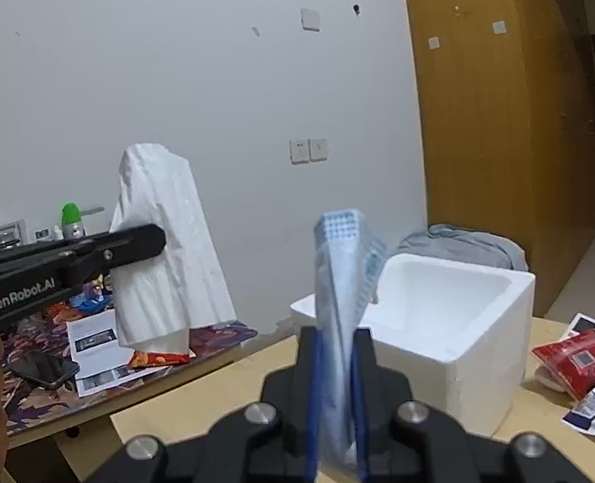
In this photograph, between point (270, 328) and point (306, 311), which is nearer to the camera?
point (306, 311)

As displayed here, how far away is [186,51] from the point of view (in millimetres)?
1083

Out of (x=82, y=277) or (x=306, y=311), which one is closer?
(x=82, y=277)

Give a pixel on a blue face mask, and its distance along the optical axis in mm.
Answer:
[343, 277], 124 mm

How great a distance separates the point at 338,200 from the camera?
1549mm

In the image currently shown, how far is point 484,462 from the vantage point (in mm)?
60

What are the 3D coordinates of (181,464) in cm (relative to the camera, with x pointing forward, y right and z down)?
(6.6, -2.4, 4.4)

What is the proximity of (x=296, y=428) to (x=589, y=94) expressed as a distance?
372.2 cm

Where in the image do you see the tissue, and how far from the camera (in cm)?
(167, 264), 21.8 cm

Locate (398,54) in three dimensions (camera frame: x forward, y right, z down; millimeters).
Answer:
(1683, 479, -920)

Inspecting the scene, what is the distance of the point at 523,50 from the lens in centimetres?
131.5

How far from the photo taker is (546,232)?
1667 mm

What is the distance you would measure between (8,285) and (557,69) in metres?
2.487

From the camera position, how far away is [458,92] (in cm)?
162.4

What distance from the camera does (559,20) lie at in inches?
69.80

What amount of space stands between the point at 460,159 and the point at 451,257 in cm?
50.9

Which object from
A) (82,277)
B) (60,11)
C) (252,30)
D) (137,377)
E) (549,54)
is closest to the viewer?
(82,277)

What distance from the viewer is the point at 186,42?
107.4 centimetres

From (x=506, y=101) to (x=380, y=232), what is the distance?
845mm
